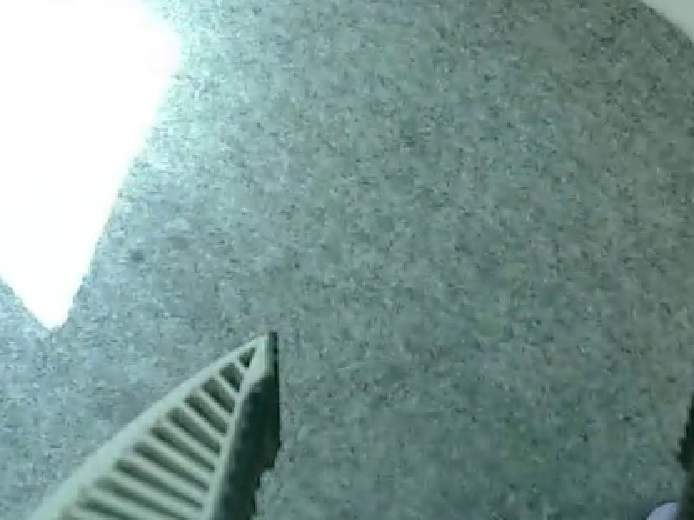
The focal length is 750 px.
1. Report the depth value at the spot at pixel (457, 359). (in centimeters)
36.3
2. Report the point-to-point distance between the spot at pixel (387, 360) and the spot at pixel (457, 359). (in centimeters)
3.5
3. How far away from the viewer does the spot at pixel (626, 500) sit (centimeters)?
36.0
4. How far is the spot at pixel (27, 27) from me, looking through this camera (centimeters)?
36.9
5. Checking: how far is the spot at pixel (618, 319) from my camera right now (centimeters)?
39.1
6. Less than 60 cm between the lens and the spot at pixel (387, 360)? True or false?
true
